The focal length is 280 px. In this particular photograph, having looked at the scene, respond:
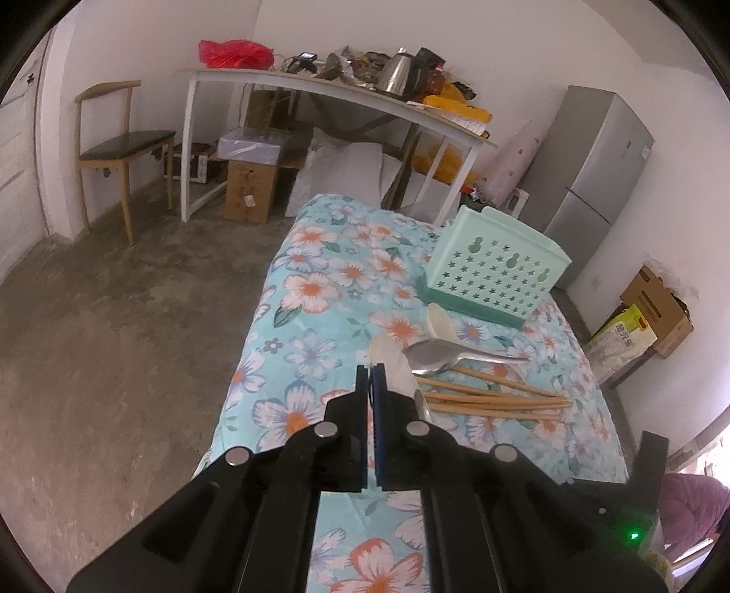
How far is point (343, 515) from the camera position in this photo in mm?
148

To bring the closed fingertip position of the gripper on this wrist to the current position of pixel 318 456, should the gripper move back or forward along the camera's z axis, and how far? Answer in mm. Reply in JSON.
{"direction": "back", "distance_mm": 62}

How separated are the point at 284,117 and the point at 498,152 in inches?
63.33

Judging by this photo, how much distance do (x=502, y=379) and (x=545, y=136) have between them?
228.9 centimetres

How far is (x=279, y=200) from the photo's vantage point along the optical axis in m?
1.345

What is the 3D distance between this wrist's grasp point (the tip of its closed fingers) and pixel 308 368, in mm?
113

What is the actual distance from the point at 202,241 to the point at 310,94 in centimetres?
119.1

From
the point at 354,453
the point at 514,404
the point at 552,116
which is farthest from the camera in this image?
the point at 552,116

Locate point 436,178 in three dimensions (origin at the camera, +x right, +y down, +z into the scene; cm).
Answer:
(47.5, -86.8, 169.7)

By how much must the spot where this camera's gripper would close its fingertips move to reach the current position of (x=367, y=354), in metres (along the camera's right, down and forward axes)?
(0.001, 0.008, 0.128)

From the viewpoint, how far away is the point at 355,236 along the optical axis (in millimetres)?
412

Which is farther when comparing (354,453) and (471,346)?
(471,346)

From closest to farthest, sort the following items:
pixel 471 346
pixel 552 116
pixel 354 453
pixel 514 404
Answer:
pixel 354 453
pixel 514 404
pixel 471 346
pixel 552 116

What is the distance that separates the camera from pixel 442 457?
64 mm

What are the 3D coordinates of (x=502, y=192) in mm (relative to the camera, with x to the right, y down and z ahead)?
(1052, -889, 1858)

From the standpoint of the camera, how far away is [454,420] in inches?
9.18

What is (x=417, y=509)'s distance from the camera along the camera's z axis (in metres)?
0.163

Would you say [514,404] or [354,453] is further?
[514,404]

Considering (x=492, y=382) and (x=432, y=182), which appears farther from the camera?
(x=432, y=182)

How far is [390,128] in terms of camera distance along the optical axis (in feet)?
5.046

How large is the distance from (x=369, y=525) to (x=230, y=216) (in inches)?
52.32

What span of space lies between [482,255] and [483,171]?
2044 millimetres

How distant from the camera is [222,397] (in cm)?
63.9

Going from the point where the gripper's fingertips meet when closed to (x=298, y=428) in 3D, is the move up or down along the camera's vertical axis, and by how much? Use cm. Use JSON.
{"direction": "down", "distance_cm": 5.4}

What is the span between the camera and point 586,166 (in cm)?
121.2

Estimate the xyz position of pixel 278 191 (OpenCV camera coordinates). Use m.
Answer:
(-0.453, -0.599, 1.314)

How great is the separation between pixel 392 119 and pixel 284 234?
1.013 meters
